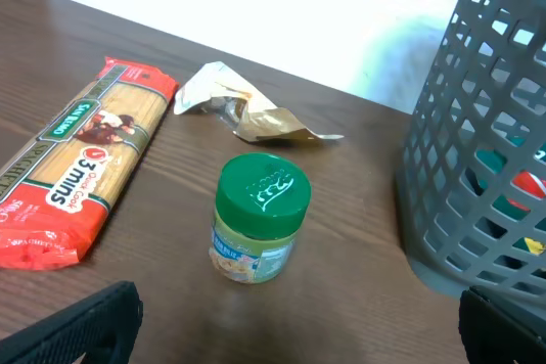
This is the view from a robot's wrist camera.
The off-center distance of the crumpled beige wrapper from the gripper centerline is 72 mm left.
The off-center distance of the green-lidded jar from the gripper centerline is 24 mm left.
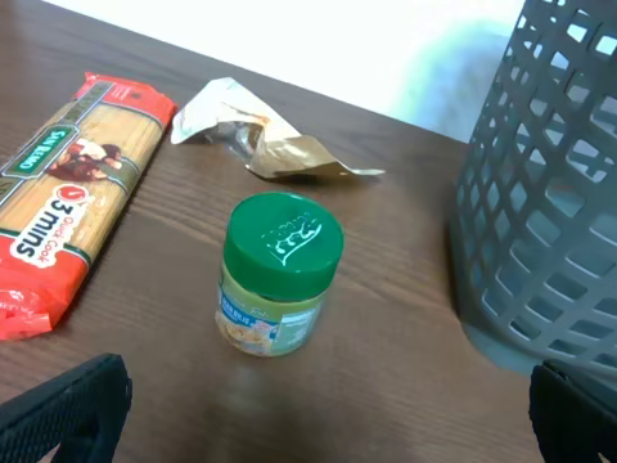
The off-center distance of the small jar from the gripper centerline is 23 mm left.
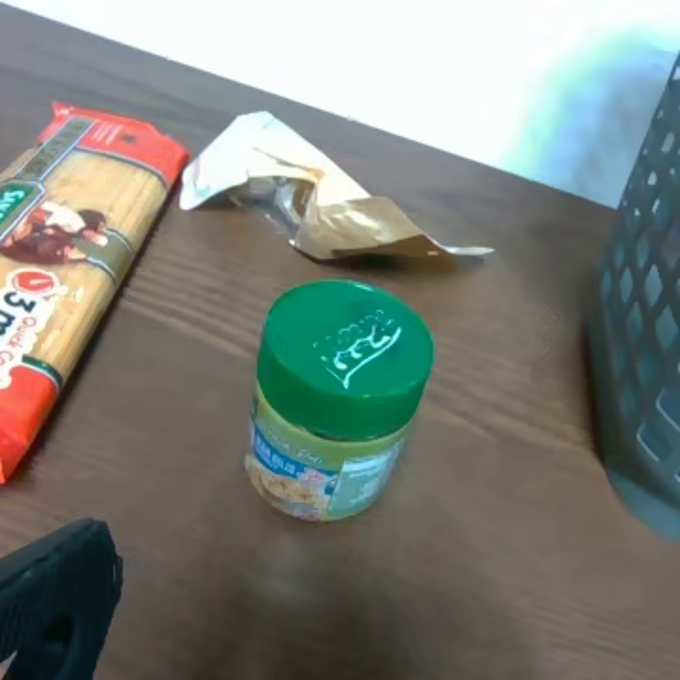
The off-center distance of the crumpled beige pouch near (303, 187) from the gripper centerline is 72 mm left.
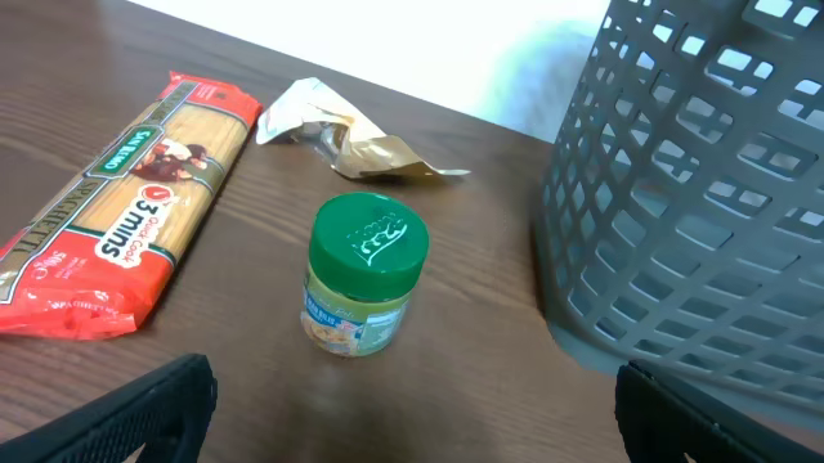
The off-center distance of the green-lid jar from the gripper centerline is 23 mm left.
